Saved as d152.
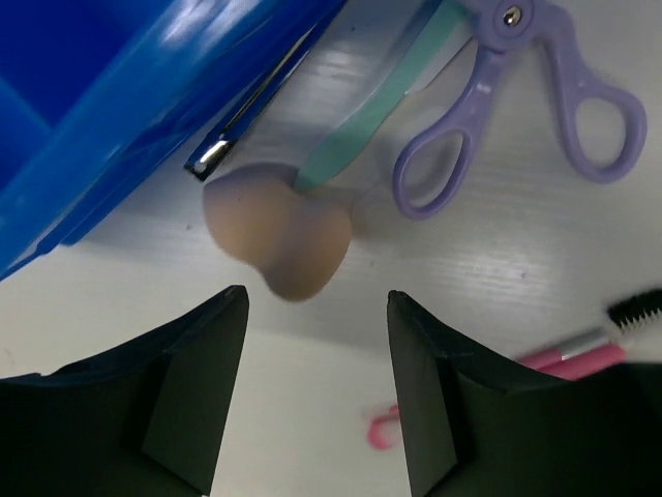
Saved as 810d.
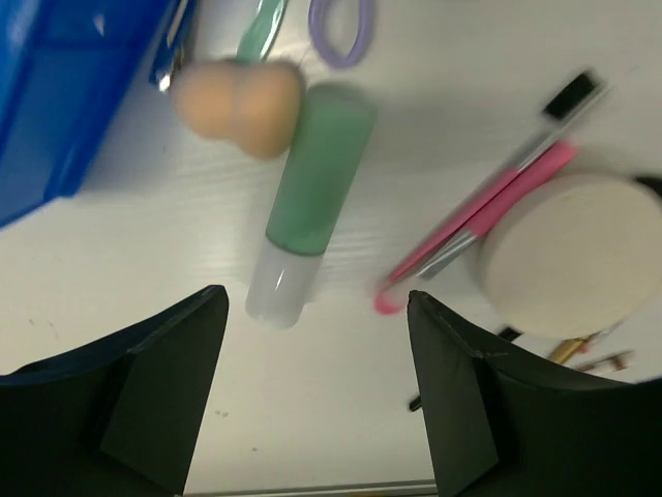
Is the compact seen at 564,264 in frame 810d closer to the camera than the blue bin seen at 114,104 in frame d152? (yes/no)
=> no
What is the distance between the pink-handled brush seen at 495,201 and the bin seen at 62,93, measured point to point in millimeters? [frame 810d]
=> 187 millimeters
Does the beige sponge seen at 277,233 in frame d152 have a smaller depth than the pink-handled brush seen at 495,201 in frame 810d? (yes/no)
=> yes
